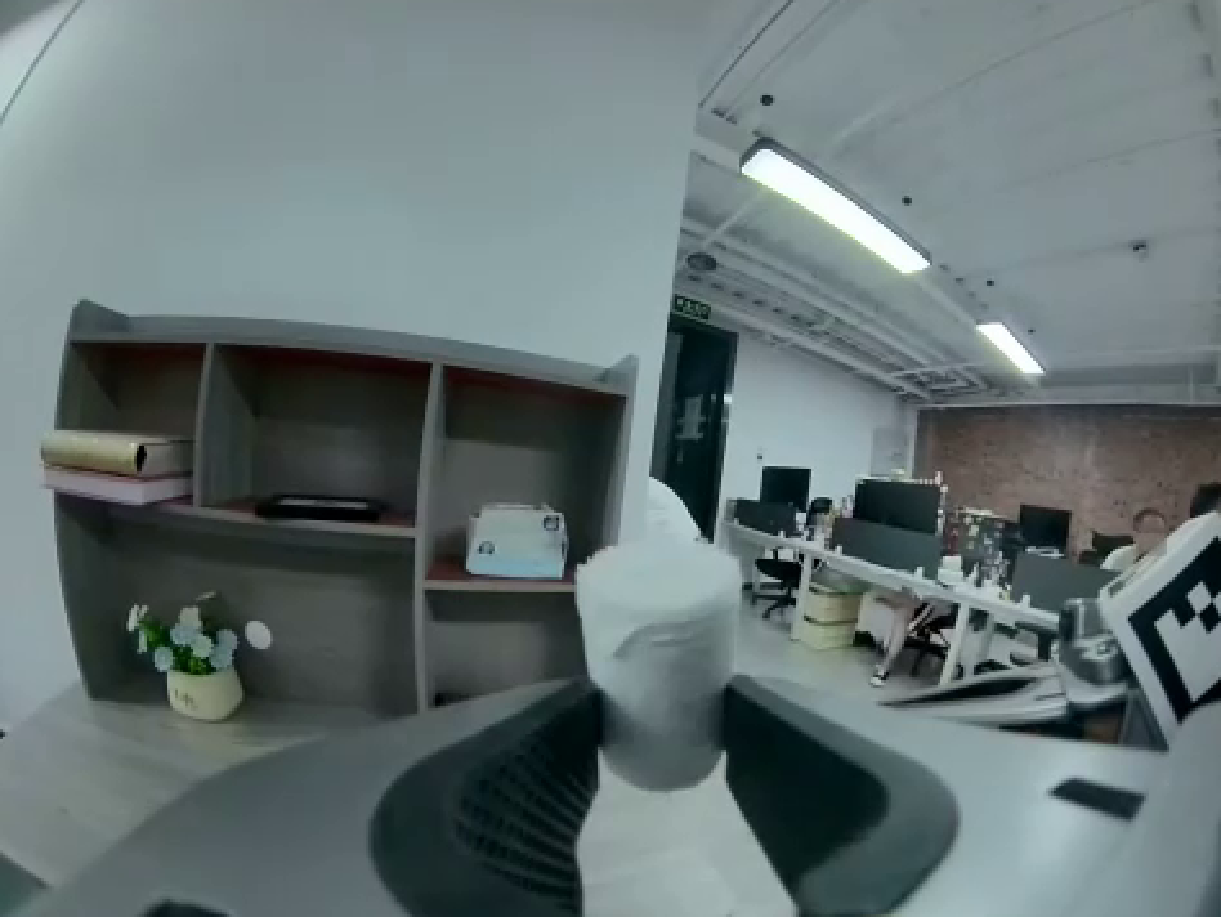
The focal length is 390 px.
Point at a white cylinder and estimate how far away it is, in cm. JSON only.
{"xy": [658, 604], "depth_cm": 8.6}
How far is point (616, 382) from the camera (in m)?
0.56
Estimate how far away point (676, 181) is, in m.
0.64
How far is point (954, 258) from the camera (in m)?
2.07
